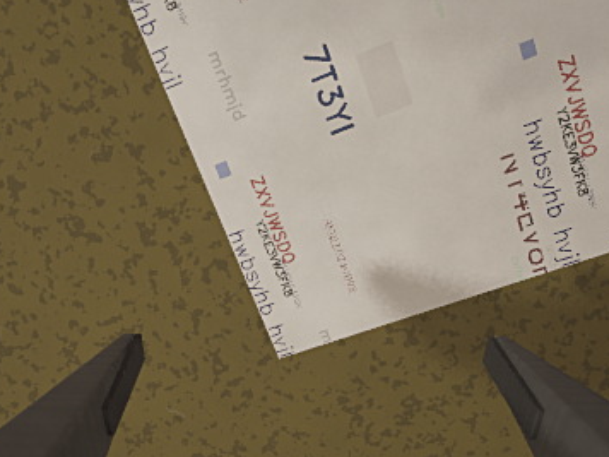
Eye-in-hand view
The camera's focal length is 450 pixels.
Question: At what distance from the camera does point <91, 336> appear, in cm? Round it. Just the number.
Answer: 25

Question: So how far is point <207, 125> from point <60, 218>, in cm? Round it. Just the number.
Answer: 10

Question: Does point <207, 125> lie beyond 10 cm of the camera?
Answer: yep

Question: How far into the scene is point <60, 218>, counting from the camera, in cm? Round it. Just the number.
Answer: 24

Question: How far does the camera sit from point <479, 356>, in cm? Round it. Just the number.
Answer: 25

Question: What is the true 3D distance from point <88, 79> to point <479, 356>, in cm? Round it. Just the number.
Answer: 25

